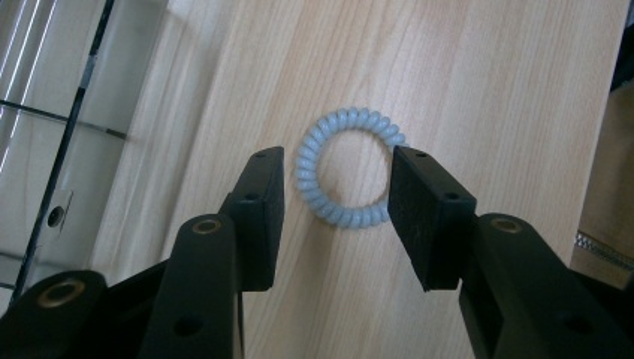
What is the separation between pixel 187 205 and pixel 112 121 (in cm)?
4.7

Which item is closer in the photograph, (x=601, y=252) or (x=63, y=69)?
(x=63, y=69)

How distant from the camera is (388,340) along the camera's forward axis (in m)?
0.148

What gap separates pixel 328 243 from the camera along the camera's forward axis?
0.146m

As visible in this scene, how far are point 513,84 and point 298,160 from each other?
11.1cm

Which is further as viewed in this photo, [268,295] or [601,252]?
[601,252]

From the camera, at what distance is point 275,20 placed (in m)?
0.145

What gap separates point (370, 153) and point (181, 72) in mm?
90

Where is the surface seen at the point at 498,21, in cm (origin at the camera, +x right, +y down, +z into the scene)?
(8.8, -7.7, 15.6)

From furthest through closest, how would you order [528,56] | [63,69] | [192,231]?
[528,56], [63,69], [192,231]

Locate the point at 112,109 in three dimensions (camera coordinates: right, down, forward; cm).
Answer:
(-8.7, -3.0, 13.7)

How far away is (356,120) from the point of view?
0.145 meters

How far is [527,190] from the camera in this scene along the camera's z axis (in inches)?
6.14

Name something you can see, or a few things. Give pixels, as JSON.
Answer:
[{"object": "coil ring", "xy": [347, 165]}]

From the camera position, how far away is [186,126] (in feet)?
0.460

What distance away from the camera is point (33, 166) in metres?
0.133

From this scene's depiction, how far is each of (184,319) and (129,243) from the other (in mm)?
103

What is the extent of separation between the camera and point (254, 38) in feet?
0.472
